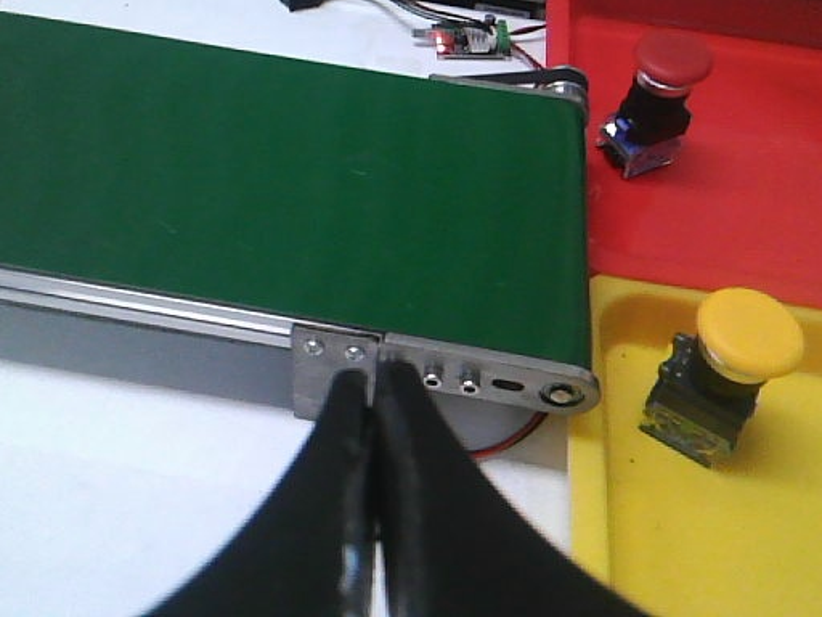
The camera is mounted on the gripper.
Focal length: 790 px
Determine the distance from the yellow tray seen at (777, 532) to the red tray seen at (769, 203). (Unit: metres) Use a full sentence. The direct distance between the yellow tray seen at (777, 532) and the red tray seen at (769, 203) works out to 0.186 m.
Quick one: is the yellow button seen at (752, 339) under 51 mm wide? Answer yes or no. yes
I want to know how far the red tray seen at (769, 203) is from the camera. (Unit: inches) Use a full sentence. Measured from the camera, the red tray seen at (769, 203) is 17.1 in away.
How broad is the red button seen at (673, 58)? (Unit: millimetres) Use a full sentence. In reality, the red button seen at (673, 58) is 36 mm wide.
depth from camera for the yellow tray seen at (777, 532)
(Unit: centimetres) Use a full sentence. The z-distance from the camera to the yellow tray seen at (777, 532) is 31.7 cm.
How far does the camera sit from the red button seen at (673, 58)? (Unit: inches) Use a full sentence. The red button seen at (673, 58) appears at a camera distance of 15.3 in.
